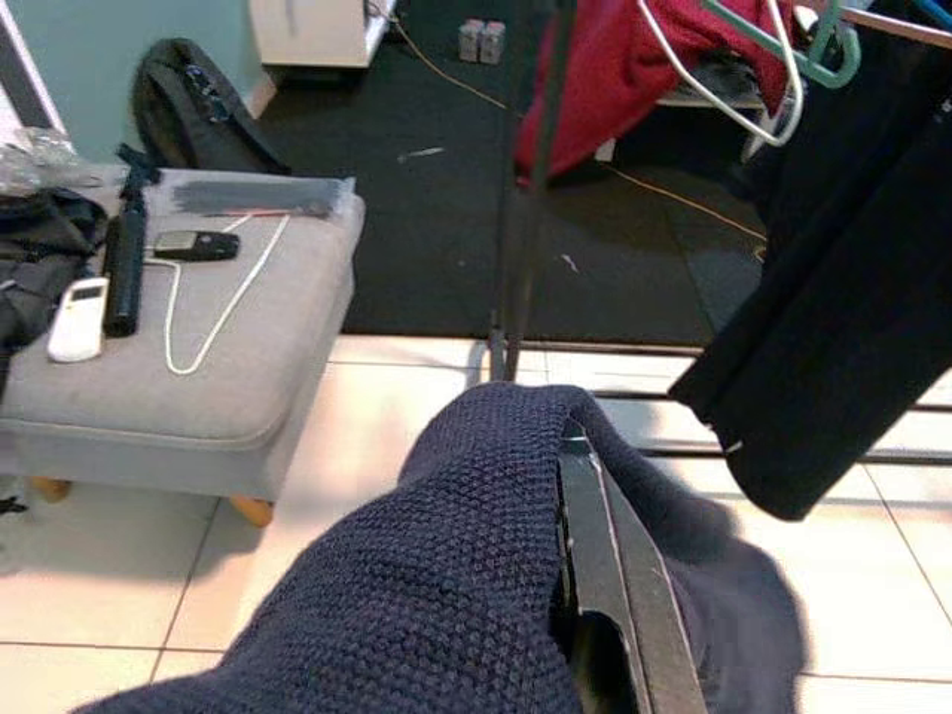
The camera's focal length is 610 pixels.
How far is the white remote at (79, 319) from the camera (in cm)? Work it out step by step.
Physical span ≈ 5.6 cm
Opposite edges: (55, 317), (101, 322)
Span in pixels = √((101 - 55)² + (322 - 317)²) = 46 px
Distance = focal length · physical span / span in pixels = 610 · 5.6 / 46 = 74.3 cm
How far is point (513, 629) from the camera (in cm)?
6.5
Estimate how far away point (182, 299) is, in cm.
80.5
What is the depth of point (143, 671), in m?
0.823
